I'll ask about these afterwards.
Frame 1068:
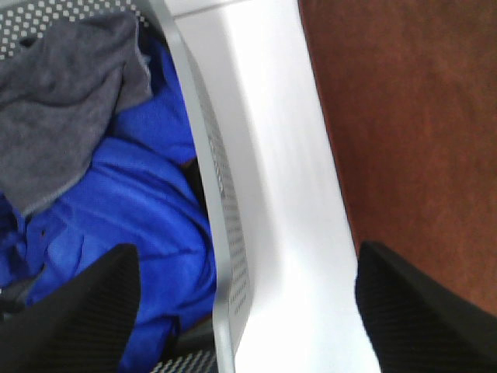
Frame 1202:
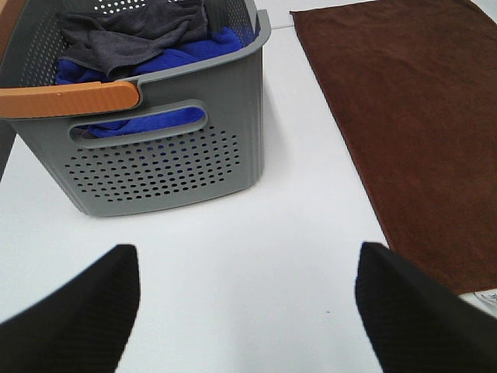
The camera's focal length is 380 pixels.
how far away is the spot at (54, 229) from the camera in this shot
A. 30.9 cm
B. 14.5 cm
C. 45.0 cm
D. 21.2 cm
C
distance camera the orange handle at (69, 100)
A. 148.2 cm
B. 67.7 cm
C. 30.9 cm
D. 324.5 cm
C
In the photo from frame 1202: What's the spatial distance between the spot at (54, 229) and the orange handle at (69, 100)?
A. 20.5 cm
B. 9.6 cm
A
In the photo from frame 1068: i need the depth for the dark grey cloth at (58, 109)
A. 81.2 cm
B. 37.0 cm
B
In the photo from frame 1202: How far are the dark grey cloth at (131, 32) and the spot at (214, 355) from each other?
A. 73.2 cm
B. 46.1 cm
B
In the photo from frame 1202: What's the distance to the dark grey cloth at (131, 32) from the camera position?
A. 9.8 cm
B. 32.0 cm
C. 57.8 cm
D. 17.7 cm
C
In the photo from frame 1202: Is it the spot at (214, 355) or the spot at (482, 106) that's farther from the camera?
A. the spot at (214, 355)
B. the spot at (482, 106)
B
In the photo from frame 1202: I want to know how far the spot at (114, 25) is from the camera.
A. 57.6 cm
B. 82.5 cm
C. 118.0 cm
A
